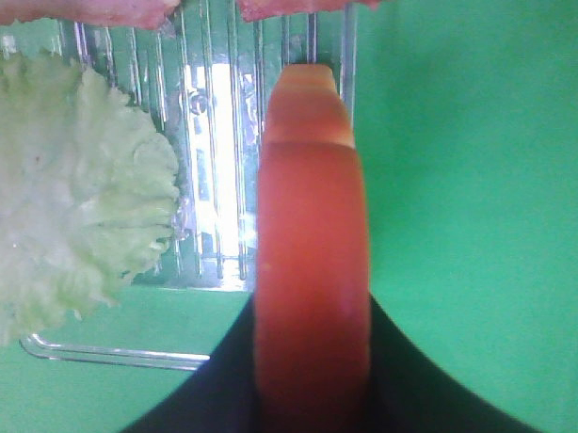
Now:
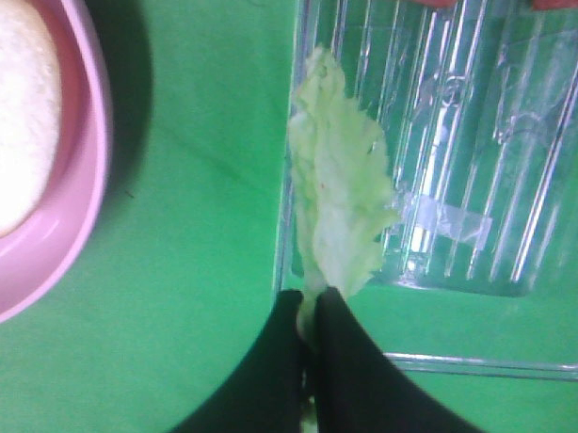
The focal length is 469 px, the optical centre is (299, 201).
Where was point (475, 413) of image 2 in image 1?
hidden
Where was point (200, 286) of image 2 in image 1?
hidden
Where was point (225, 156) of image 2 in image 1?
hidden
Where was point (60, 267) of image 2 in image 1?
out of view
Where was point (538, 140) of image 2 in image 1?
hidden
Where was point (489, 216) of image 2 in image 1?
hidden
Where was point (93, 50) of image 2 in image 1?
out of view
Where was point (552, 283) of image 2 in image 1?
hidden
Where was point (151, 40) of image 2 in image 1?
out of view
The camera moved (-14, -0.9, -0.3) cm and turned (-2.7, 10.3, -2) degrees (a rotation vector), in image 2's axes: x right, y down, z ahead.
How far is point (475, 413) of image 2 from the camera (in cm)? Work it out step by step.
In image 1: hidden, so can't triangulate
Estimated depth ~ 26.9 cm
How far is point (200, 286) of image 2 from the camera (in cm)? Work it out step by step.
In image 1: hidden, so can't triangulate
Estimated depth ~ 22.7 cm
